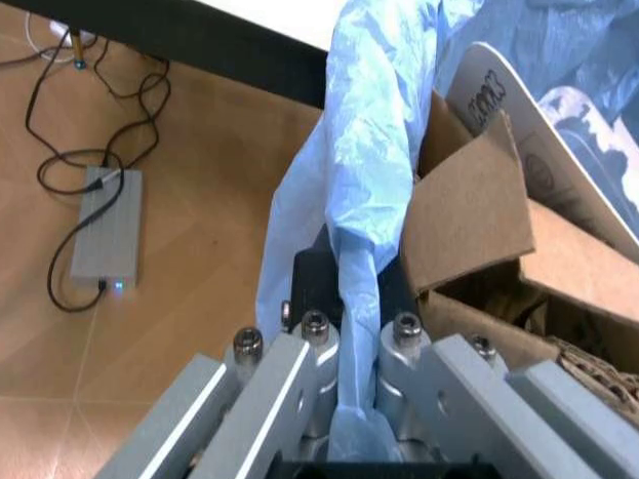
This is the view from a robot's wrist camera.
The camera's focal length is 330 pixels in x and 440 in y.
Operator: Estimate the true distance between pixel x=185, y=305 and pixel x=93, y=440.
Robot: Estimated: 28.4 cm.
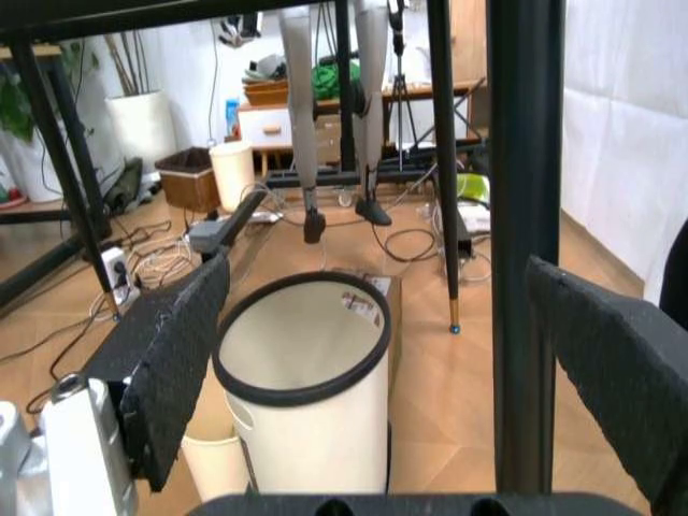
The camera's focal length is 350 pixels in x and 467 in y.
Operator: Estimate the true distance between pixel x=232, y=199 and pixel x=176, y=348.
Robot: Estimated: 195.4 cm.
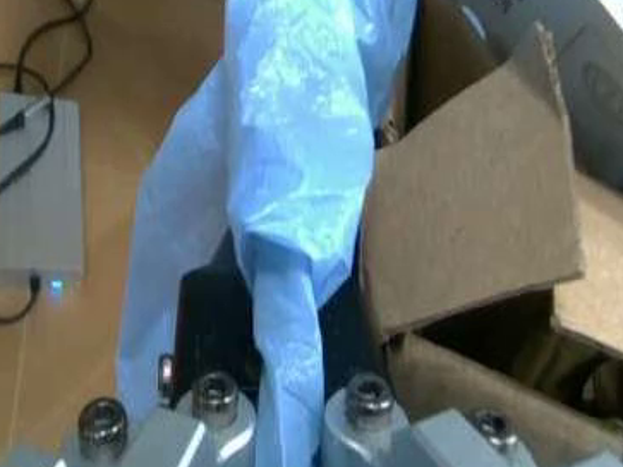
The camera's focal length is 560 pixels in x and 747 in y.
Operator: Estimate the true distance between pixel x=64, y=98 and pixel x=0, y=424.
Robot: Estimated: 45.4 cm.
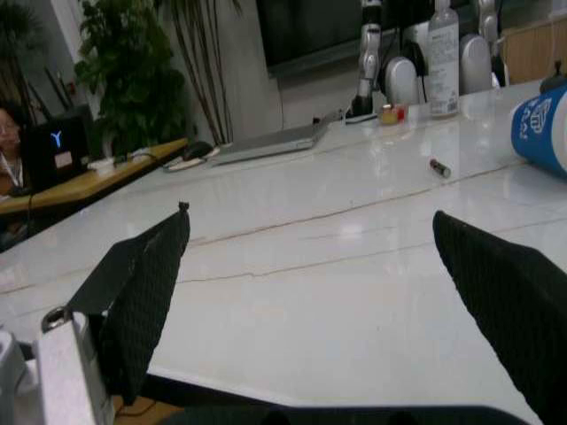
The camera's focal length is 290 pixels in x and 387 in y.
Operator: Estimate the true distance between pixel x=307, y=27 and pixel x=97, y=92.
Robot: Estimated: 198.4 cm.
